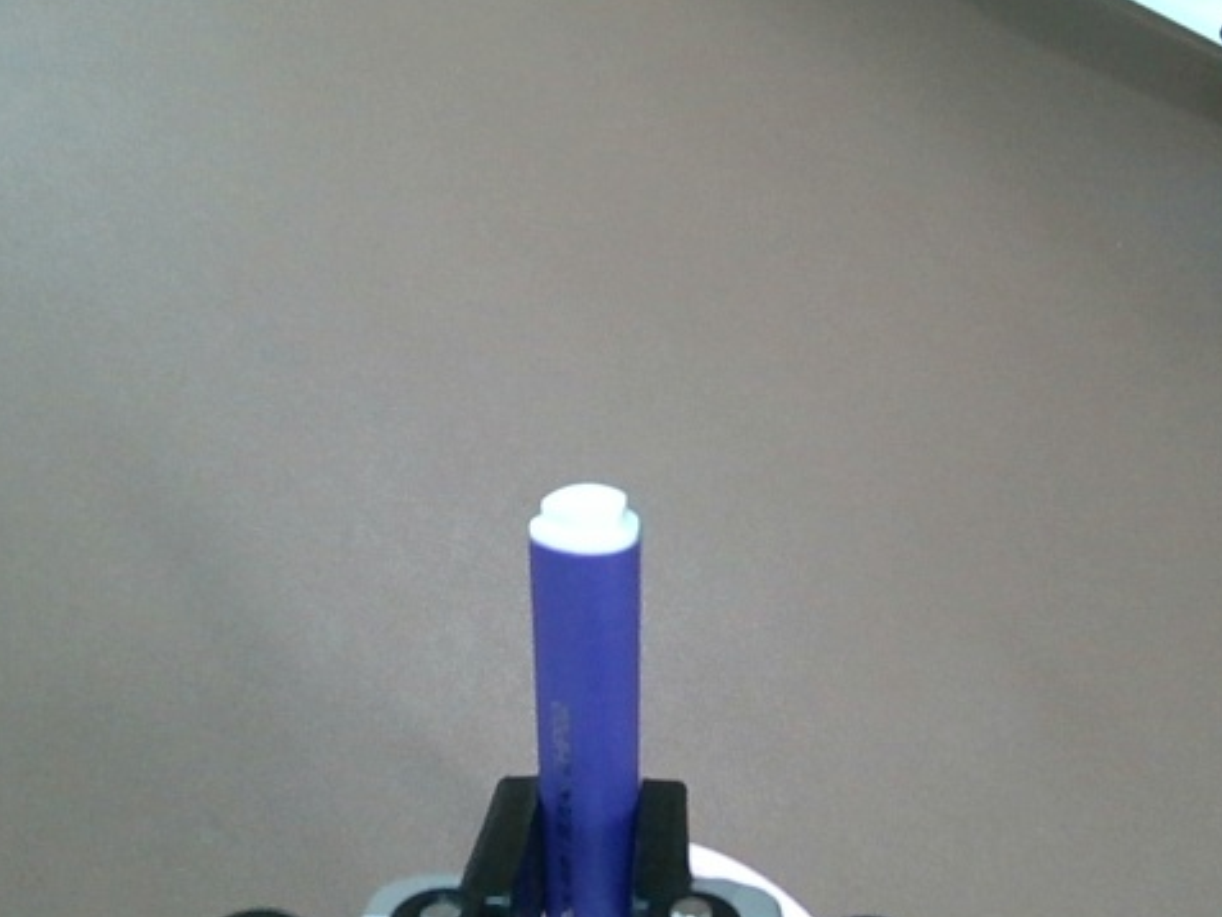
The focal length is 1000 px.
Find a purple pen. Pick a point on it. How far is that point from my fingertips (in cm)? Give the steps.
Where the fingertips would meet: pixel (588, 842), depth ≈ 16.4 cm
Purple pen: pixel (582, 534), depth ≈ 12.9 cm
Forward = object depth - fingertip depth = 12.9 - 16.4 = -3.5 cm
Right of the fingertips ≈ 0.2 cm
Down from the fingertips ≈ -5.4 cm
Straight-line distance = sqrt(forward^2 + right^2 + down^2) = sqrt((-3.5)^2 + 0.2^2 + (-5.4)^2) = 6.4 cm
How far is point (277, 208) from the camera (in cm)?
34.0
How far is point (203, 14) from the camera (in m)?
0.379
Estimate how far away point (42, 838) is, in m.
0.246
